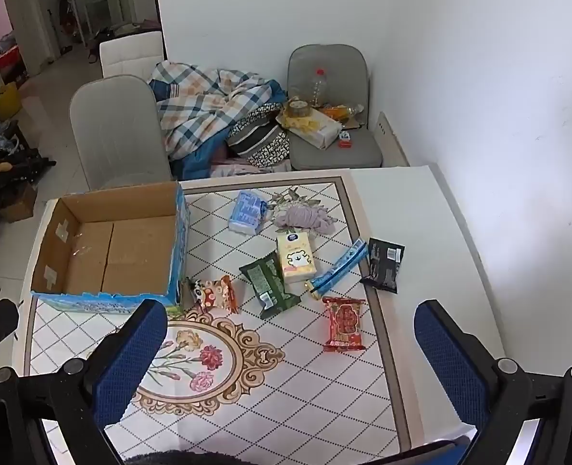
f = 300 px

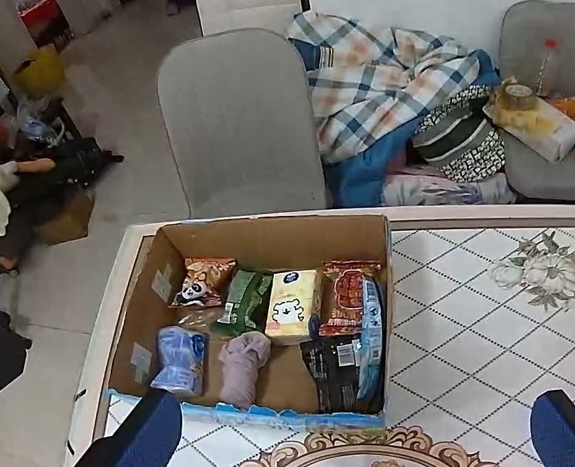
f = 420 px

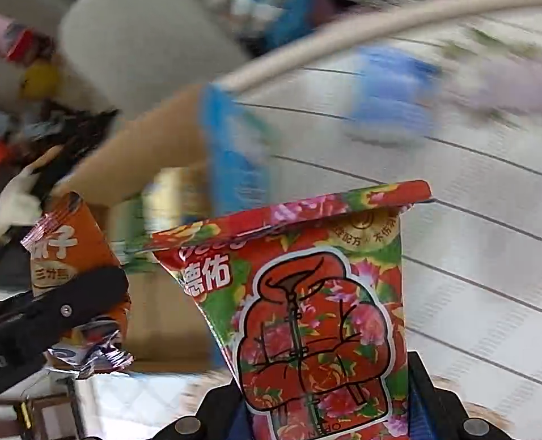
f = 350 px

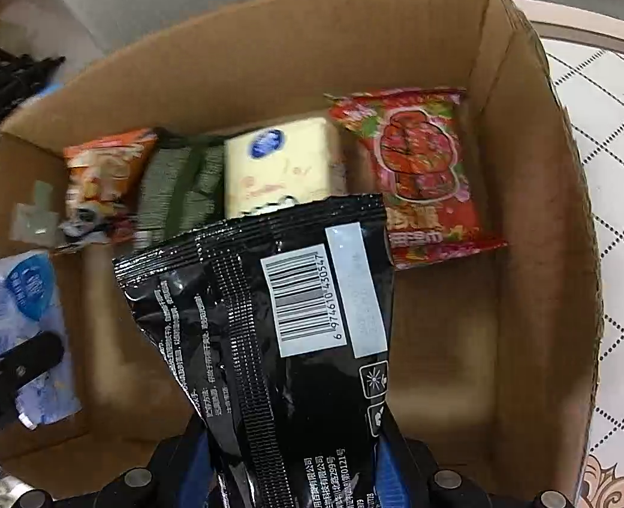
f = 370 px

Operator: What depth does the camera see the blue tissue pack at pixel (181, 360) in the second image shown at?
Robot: The blue tissue pack at pixel (181, 360) in the second image shown lies at roughly 51.6 centimeters from the camera.
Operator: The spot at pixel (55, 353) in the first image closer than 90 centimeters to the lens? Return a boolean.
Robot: true
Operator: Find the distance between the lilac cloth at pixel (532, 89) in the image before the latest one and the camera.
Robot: Along the camera's viewing axis, the lilac cloth at pixel (532, 89) in the image before the latest one is 22.0 centimeters out.
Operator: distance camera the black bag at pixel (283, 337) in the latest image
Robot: Seen from the camera, the black bag at pixel (283, 337) in the latest image lies at a depth of 9.2 centimeters.
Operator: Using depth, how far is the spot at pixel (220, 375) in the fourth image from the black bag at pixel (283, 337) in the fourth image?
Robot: The distance of the spot at pixel (220, 375) in the fourth image from the black bag at pixel (283, 337) in the fourth image is about 2.0 centimeters.
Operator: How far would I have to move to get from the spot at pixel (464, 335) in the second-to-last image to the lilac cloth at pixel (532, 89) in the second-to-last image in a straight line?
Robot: The distance separating the spot at pixel (464, 335) in the second-to-last image and the lilac cloth at pixel (532, 89) in the second-to-last image is roughly 22.1 centimeters.
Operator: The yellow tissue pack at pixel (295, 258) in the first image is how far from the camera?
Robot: From the lens, the yellow tissue pack at pixel (295, 258) in the first image is about 56.0 centimeters away.
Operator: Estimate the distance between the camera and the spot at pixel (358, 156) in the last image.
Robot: The spot at pixel (358, 156) in the last image sits 18.9 centimeters from the camera.
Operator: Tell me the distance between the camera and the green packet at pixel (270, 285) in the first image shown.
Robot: The green packet at pixel (270, 285) in the first image shown appears at a camera distance of 53.8 centimeters.
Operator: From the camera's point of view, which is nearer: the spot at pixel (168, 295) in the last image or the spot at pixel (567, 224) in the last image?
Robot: Of the spot at pixel (168, 295) in the last image and the spot at pixel (567, 224) in the last image, the shallower in depth is the spot at pixel (168, 295) in the last image.
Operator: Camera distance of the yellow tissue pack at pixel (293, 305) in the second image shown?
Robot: The yellow tissue pack at pixel (293, 305) in the second image shown appears at a camera distance of 52.0 centimeters.
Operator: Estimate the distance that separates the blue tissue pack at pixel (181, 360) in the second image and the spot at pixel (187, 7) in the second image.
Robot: The 3D distance between the blue tissue pack at pixel (181, 360) in the second image and the spot at pixel (187, 7) in the second image comes to 370.8 centimeters.
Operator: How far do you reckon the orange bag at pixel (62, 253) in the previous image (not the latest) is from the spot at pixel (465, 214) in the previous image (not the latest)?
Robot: The actual distance between the orange bag at pixel (62, 253) in the previous image (not the latest) and the spot at pixel (465, 214) in the previous image (not the latest) is close to 28.5 centimeters.
